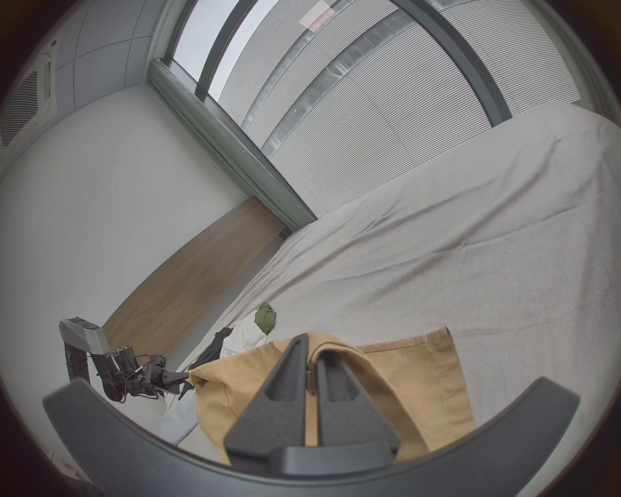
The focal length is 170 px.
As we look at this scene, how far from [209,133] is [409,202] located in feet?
4.873

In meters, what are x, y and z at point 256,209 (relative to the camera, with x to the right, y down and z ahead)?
(-0.433, -0.326, 1.314)

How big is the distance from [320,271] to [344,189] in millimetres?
759

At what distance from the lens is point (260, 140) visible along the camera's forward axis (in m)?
1.128

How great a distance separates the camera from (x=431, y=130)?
2.034ft

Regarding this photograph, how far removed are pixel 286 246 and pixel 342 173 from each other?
0.613 metres

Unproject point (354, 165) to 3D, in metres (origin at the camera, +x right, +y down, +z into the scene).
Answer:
(0.273, -0.510, 0.942)

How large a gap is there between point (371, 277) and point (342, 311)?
0.091 meters

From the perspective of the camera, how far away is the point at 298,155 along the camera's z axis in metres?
1.074

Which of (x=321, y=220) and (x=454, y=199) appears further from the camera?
(x=321, y=220)

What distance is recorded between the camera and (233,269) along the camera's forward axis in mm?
1053

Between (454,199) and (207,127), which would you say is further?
(207,127)

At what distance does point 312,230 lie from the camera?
104.2 cm

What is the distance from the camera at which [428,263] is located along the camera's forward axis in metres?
0.245

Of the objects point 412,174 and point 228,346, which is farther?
point 412,174

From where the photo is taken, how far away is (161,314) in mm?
708

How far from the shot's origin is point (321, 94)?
29.29 inches

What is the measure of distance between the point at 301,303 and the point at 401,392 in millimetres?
333

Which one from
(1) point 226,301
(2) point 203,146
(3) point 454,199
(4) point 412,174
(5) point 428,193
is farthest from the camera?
(2) point 203,146

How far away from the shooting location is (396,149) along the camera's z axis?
0.768 meters

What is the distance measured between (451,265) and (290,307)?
1.312 ft

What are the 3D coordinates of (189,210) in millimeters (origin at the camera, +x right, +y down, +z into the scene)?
(-861, -275, 1022)

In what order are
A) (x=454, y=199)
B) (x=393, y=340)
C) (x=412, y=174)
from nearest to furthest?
(x=393, y=340), (x=454, y=199), (x=412, y=174)
